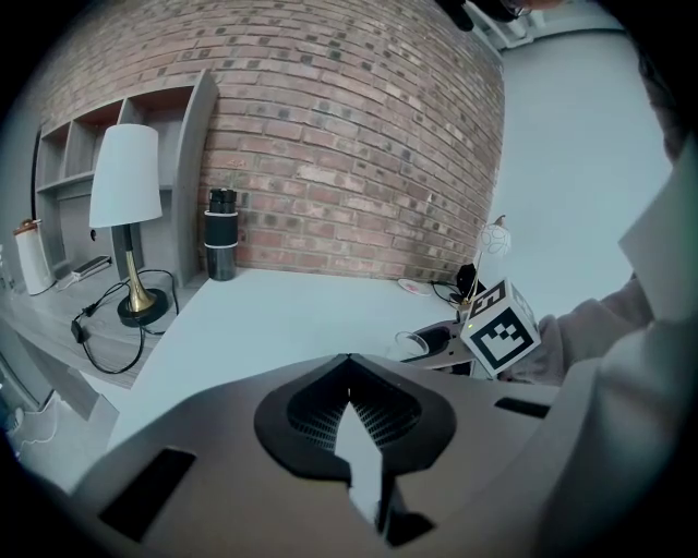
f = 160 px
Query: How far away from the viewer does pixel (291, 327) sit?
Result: ~33.2 cm
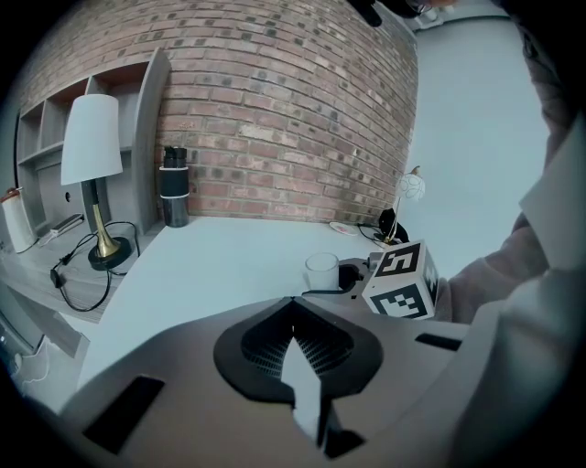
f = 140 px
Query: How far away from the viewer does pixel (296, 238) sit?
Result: ~51.1 cm
